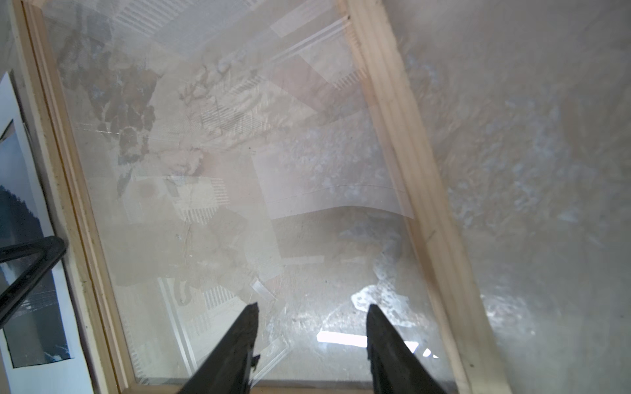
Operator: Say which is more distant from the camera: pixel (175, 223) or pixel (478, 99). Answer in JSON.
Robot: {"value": "pixel (175, 223)"}
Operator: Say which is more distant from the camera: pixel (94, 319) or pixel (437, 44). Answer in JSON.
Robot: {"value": "pixel (94, 319)"}
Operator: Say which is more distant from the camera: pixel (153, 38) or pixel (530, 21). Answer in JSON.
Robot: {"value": "pixel (153, 38)"}
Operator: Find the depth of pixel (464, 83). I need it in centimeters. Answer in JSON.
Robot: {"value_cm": 10.1}
